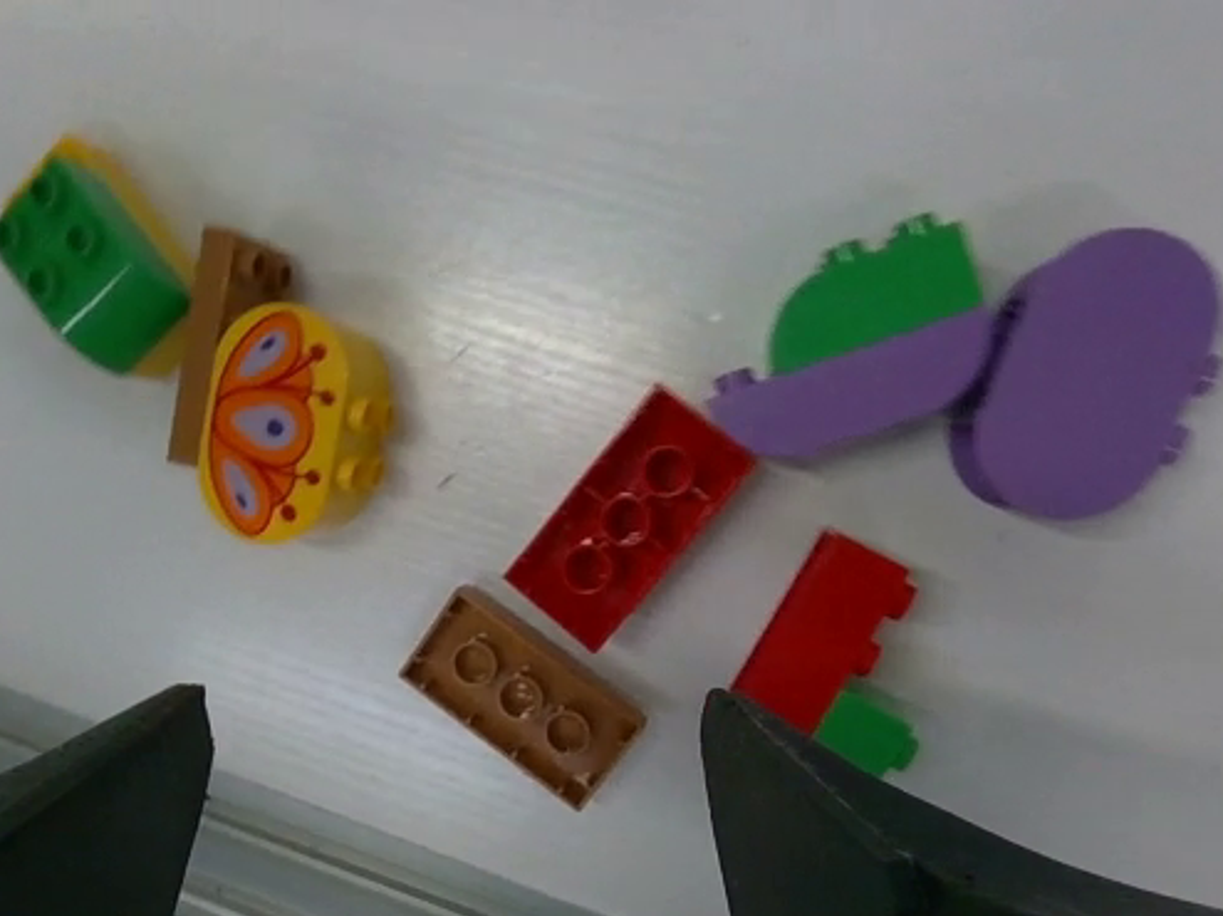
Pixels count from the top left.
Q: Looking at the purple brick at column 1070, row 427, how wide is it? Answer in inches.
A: I'd put it at 1.6 in.
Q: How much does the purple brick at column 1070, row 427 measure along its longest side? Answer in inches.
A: Looks like 2.5 in.
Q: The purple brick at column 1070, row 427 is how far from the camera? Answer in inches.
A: It's 8.3 in away.
